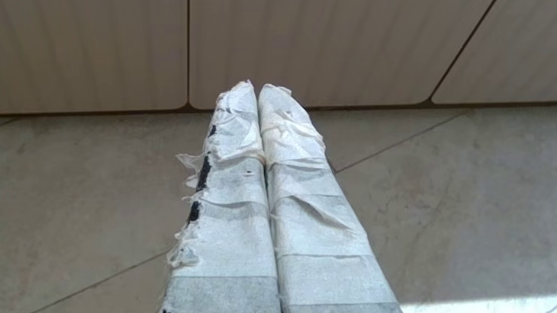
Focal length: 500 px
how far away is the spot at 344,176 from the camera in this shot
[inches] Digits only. 34.6
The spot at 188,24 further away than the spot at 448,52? No
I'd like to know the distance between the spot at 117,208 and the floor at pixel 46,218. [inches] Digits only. 4.3
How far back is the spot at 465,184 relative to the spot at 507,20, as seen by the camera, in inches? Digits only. 5.8
